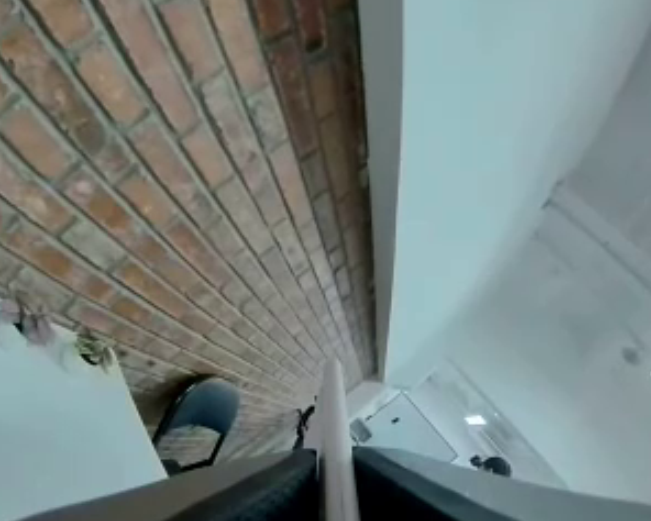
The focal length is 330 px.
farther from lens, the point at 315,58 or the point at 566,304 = The point at 566,304
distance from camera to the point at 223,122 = 0.498 meters
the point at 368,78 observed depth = 0.533 meters
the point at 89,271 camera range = 0.505 meters
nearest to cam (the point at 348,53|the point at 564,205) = The point at 348,53
